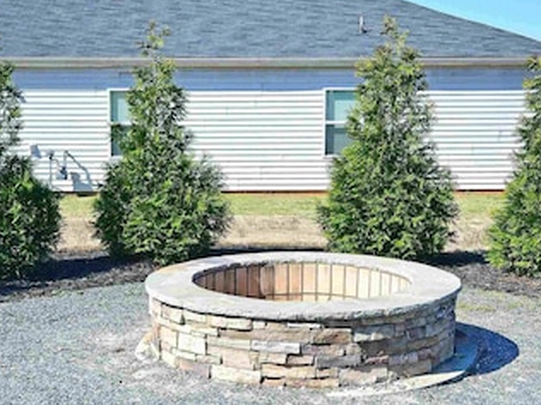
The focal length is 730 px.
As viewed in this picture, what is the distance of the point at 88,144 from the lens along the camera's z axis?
55.0ft

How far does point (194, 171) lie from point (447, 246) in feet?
13.5

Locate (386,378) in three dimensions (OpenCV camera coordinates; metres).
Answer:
(0.87, 1.33, 5.49)

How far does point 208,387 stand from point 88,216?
9162 millimetres

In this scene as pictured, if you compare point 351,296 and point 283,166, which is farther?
point 283,166

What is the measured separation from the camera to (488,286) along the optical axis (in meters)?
9.17

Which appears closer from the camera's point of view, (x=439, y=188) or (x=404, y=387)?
(x=404, y=387)

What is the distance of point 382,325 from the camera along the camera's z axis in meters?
5.39

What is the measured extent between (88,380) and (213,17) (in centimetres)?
1320

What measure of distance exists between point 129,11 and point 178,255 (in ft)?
32.0

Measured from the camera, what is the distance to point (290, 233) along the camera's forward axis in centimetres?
1269

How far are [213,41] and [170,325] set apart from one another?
39.1 ft

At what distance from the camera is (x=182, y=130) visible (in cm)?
1007

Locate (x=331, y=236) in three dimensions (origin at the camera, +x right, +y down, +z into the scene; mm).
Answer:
(871, 489, 10436)

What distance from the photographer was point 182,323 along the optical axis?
5.72 m

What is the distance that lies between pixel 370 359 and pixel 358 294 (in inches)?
75.2

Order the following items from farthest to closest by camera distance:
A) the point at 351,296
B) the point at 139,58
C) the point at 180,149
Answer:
the point at 139,58, the point at 180,149, the point at 351,296

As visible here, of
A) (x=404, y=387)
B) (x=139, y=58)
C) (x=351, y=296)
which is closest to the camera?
(x=404, y=387)

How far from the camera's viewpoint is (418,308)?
552cm

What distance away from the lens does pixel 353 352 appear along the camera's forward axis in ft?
17.6

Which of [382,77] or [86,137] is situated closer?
[382,77]

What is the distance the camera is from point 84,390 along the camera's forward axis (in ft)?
17.9

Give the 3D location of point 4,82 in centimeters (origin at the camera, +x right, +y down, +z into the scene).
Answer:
(-326, -147, 918)
